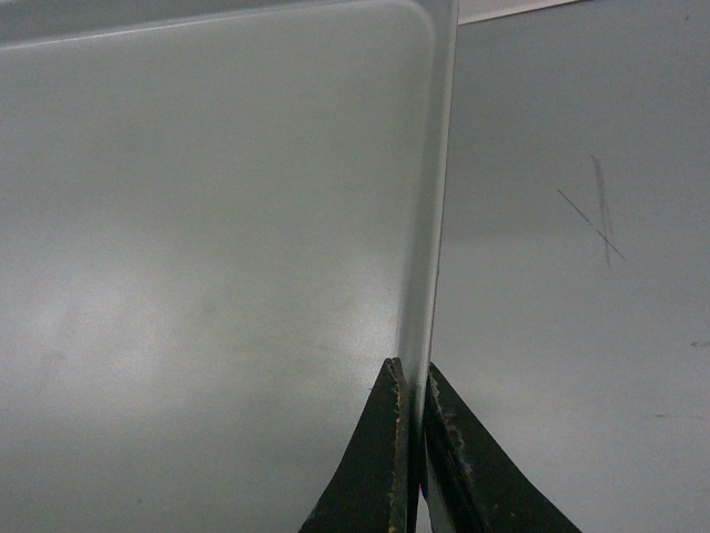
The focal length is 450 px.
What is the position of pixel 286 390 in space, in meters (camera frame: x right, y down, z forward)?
(-0.020, 0.029, 0.111)

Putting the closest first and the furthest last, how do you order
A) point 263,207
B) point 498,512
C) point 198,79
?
point 498,512 → point 263,207 → point 198,79

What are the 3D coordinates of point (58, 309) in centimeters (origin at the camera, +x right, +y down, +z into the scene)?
(-9.4, 1.0, 13.5)

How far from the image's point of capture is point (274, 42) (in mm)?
166

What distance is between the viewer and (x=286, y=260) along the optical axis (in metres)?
0.126

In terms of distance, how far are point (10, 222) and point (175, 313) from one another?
3.26 inches

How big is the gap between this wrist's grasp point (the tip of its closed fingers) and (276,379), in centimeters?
3.4

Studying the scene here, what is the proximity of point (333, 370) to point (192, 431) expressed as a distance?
0.039 meters

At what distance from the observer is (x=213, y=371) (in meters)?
0.117

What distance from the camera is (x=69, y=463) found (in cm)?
11.5

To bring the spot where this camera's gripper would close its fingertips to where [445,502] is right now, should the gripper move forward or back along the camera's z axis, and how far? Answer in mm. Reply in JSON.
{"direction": "back", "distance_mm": 26}

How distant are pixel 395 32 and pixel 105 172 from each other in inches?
4.45

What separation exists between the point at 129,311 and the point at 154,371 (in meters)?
0.021

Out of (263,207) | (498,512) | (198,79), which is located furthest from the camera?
(198,79)

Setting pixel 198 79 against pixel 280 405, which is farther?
pixel 198 79

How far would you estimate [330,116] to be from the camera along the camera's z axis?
14.6 cm

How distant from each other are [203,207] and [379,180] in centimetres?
5.6

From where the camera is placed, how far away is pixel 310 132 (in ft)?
0.475

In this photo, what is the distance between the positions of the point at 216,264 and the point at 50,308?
0.056 metres

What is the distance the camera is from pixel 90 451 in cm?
11.6

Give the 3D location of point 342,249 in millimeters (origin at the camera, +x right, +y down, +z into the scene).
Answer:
(-6, -7, 124)

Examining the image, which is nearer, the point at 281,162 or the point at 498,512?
the point at 498,512

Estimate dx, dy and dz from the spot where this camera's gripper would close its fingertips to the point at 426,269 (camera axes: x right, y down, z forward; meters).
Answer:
(0.007, -0.024, 0.010)

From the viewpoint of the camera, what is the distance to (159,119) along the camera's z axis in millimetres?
162

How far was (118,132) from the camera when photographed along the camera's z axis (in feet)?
0.536

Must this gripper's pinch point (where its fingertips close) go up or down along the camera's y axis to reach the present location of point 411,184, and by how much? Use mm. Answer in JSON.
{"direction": "up", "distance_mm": 49}

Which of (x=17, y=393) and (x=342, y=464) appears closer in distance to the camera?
(x=342, y=464)
